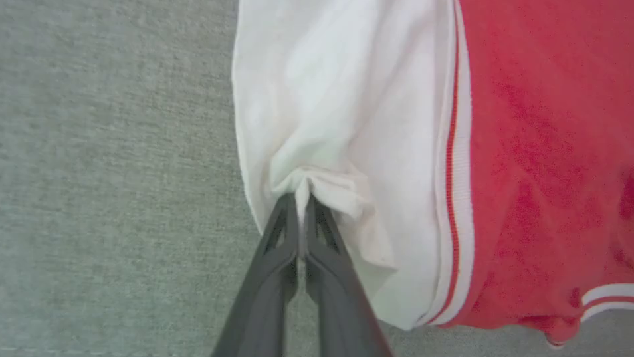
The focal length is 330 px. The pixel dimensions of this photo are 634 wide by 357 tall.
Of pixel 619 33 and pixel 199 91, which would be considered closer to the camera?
pixel 199 91

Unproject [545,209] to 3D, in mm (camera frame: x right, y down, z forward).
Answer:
(100, 13, 140)

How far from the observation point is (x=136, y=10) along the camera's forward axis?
0.318 feet

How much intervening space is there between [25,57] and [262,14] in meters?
0.070

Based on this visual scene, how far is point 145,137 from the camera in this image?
0.098m

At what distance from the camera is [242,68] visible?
10.5 cm

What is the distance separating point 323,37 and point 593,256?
0.162 metres

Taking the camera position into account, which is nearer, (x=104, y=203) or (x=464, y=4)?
(x=104, y=203)

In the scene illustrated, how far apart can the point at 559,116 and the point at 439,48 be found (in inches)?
2.72

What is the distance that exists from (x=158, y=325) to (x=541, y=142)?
0.547 feet

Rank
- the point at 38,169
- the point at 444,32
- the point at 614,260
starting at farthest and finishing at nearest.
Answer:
the point at 614,260 > the point at 444,32 > the point at 38,169

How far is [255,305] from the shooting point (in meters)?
0.066

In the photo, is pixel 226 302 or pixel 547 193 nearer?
pixel 226 302

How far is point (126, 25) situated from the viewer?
9.6cm

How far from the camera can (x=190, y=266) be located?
0.341ft

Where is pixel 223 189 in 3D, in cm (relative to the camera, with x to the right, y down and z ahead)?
(-3.0, 0.4, 10.5)

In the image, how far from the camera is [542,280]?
0.138 metres

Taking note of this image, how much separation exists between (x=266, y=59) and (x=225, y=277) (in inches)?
2.89

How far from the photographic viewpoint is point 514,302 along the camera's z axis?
133 mm

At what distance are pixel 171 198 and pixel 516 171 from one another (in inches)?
5.24

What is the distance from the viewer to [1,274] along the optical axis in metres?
0.090

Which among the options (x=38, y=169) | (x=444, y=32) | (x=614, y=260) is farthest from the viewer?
(x=614, y=260)

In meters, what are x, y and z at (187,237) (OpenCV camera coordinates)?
(-0.041, 0.019, 0.103)
